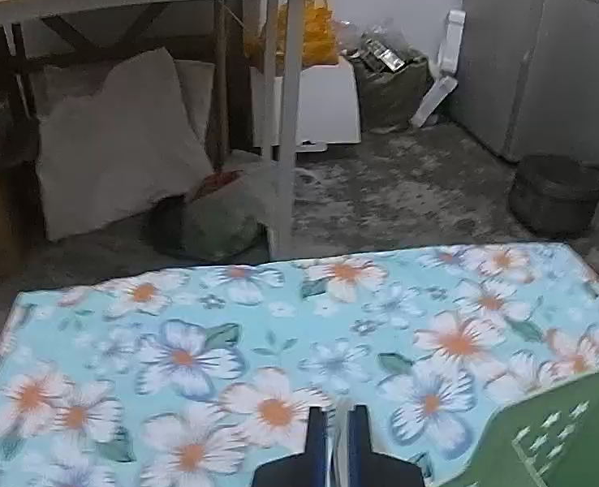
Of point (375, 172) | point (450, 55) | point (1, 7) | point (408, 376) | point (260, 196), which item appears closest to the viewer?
point (408, 376)

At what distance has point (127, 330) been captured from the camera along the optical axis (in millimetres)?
356

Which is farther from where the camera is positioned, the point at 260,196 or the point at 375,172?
the point at 375,172

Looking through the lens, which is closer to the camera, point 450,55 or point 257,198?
point 257,198

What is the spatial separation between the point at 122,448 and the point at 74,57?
1.681 m

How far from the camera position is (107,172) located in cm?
132.6

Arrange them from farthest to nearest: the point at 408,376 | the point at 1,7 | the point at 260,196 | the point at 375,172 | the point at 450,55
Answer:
the point at 450,55 → the point at 375,172 → the point at 260,196 → the point at 1,7 → the point at 408,376

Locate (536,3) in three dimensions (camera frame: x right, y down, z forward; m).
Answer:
(0.829, -0.896, 1.510)

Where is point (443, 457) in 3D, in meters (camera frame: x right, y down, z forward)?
(0.089, 0.132, 0.280)

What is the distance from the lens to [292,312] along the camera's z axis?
37.7 cm

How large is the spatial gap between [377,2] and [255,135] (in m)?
0.896

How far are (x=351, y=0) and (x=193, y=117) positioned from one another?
999 millimetres

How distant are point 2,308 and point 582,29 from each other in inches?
82.37

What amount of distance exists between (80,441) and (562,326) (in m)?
0.381

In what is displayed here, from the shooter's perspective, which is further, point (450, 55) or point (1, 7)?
point (450, 55)

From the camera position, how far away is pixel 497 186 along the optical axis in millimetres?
1726

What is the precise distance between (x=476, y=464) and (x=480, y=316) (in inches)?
8.40

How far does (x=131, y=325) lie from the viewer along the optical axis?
14.12 inches

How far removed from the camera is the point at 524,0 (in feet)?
5.138

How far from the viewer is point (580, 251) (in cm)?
141.1

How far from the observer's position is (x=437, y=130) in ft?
6.966

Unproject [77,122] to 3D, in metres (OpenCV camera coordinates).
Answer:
(-0.590, -0.330, 1.209)

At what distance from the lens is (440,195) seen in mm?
1633
